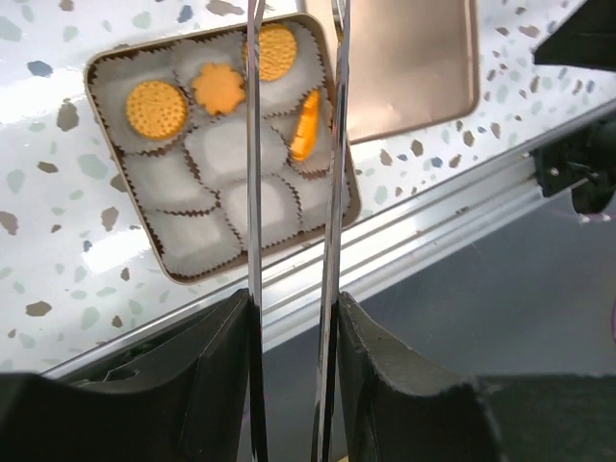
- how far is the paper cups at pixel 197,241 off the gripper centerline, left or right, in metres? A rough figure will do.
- 0.10 m to the left
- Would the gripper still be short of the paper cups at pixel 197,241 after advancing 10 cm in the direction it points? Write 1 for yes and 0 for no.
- 1
